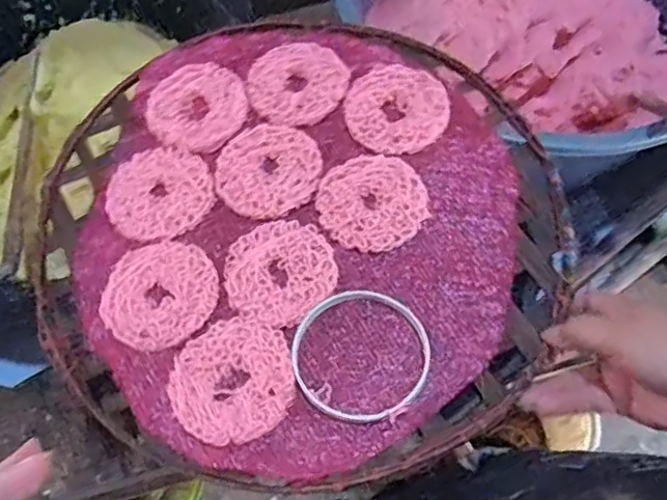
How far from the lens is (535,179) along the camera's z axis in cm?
47.2

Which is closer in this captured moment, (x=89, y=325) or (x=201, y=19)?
(x=89, y=325)

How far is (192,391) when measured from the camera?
394 millimetres

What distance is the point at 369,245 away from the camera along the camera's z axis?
44.7 centimetres

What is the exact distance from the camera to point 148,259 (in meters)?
0.44

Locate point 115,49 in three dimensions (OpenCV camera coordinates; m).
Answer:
(-0.245, -0.226, 0.685)

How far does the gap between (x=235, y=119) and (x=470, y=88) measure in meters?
0.19

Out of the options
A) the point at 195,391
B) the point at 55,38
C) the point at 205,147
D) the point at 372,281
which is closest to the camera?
the point at 195,391

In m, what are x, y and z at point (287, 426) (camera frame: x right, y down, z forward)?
(-0.029, 0.112, 0.391)

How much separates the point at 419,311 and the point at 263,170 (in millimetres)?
160

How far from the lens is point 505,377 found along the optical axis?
16.26 inches

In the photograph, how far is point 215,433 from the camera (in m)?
0.38

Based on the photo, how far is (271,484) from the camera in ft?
1.24

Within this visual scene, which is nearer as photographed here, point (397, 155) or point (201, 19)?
point (397, 155)

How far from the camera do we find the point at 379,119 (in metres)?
0.49

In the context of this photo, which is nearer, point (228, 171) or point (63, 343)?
point (63, 343)

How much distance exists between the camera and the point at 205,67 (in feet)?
1.69

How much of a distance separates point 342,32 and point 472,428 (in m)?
0.34

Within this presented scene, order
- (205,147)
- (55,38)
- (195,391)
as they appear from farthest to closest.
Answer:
1. (55,38)
2. (205,147)
3. (195,391)

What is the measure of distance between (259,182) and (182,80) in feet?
0.40

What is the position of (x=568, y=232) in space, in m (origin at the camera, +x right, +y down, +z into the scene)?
(0.168, -0.012, 0.453)
